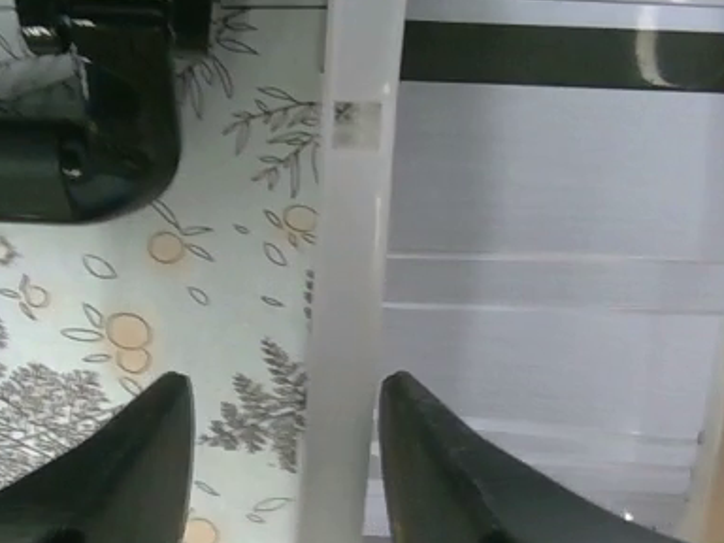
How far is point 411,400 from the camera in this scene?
124mm

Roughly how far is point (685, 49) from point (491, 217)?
5.6 centimetres

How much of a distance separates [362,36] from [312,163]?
0.083m

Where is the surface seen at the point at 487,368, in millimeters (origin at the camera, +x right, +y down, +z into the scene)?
(31, 25, 212)

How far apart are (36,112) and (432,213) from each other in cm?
9.5

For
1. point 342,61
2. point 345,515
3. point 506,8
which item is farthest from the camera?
point 506,8

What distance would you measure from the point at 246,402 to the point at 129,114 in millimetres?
84

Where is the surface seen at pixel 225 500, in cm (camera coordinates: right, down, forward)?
(-3.7, 6.2, 21.5)

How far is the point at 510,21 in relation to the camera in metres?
0.183

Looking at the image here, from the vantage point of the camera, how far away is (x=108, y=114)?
0.160 metres

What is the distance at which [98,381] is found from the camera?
0.672 ft

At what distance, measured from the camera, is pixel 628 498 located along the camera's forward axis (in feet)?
0.732

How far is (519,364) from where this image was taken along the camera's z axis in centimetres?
21.2

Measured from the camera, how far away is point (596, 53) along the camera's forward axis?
7.38 inches

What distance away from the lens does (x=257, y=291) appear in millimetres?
203

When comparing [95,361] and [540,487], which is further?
[95,361]

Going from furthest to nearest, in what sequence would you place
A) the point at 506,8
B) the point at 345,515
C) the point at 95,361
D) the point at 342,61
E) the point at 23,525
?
the point at 95,361 → the point at 506,8 → the point at 345,515 → the point at 342,61 → the point at 23,525

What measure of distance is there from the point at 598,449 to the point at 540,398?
0.071 ft

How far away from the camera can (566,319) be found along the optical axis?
210 millimetres

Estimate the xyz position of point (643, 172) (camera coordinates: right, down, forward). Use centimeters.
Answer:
(6.5, -2.3, 19.6)

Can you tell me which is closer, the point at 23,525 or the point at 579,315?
the point at 23,525

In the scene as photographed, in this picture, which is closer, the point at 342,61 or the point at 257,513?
the point at 342,61

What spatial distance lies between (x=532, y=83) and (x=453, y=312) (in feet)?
0.190
